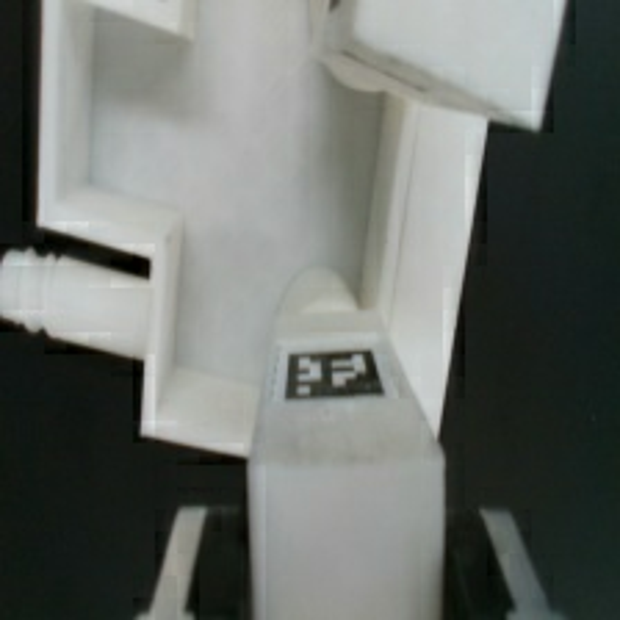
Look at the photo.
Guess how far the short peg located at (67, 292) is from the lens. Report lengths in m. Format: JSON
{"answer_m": 0.14}
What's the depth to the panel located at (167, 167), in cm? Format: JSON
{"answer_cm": 15}
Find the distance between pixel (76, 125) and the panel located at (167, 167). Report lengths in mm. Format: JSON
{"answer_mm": 28}
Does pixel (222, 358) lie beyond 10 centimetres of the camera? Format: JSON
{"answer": true}
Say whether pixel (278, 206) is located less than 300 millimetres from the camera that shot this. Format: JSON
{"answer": true}
